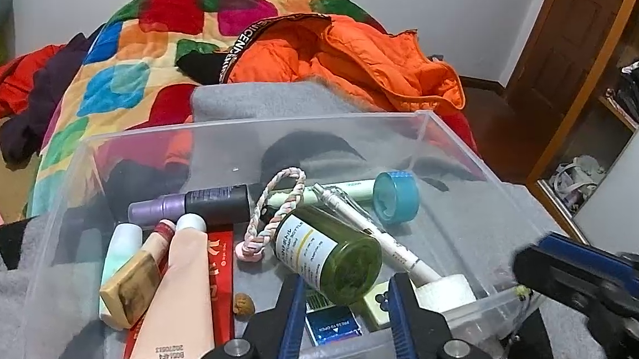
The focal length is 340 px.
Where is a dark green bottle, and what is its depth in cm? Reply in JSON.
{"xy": [341, 261], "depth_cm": 16.4}
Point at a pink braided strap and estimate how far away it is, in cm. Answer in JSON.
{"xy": [257, 239], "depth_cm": 19.3}
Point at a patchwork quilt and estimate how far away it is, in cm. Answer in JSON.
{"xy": [128, 81], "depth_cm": 47.5}
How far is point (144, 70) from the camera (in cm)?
50.0
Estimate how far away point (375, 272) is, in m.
0.185
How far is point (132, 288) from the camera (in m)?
0.141
